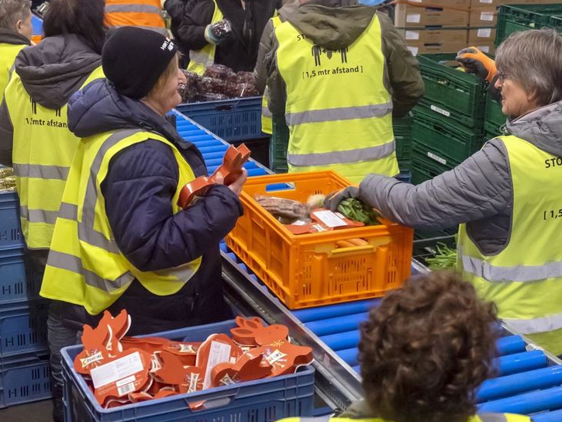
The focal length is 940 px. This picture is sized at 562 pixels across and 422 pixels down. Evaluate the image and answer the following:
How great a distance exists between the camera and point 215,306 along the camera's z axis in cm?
322

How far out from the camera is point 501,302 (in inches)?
126

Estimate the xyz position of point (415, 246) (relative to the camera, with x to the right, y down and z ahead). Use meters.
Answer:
(0.79, 0.21, 5.49)

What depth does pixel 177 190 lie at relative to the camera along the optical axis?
9.81ft

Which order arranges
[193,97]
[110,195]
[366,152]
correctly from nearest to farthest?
[110,195] → [366,152] → [193,97]

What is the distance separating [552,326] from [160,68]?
5.23ft

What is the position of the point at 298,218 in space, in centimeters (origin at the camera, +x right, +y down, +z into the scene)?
(6, 3, 329)

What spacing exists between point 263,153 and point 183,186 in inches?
133

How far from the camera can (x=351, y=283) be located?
3.21m

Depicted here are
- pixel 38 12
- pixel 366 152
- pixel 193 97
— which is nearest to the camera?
pixel 366 152

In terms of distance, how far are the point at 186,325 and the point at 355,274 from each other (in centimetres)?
60

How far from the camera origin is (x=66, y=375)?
2.74 metres

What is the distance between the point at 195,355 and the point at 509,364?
3.18 ft

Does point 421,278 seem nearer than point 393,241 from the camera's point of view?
Yes

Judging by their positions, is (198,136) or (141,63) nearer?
(141,63)

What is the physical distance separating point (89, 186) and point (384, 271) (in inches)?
41.0

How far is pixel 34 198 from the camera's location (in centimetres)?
416

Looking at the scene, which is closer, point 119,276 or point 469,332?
point 469,332

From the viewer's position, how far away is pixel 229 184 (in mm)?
3109

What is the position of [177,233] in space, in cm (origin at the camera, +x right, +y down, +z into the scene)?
(-32, 7, 288)

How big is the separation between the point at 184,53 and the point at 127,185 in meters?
4.32

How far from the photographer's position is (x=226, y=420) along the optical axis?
8.53 ft

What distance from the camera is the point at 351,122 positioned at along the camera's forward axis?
4.52 meters
